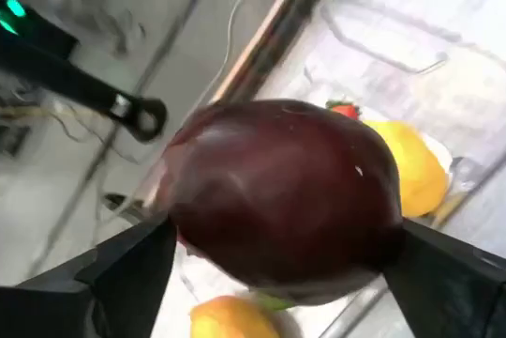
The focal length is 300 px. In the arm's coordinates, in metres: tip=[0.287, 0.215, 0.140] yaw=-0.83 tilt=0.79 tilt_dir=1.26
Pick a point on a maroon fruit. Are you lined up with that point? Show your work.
Maroon fruit: at (285, 192)
Where the gripper would land if lowered straight down: (273, 225)
Offset right in the picture ≈ 0.015 m
Offset up in the picture ≈ 0.004 m
Picture right, in the arm's axes = (cos(yaw), sin(yaw)) = (cos(-0.83), sin(-0.83)) = (0.675, -0.738)
Picture up, in the arm's axes = (-sin(yaw), cos(yaw)) = (0.738, 0.675)
Move = offset right × picture right + offset up × picture up = 0.015 × (0.675, -0.738) + 0.004 × (0.738, 0.675) = (0.013, -0.008) m
New position = tip + move = (0.287, 0.215) + (0.013, -0.008) = (0.300, 0.207) m
Distance to move = √(0.013² + (-0.008)²) = 0.015 m
Lined up (within 0.02 m)? 0.015 < 0.02, so yes
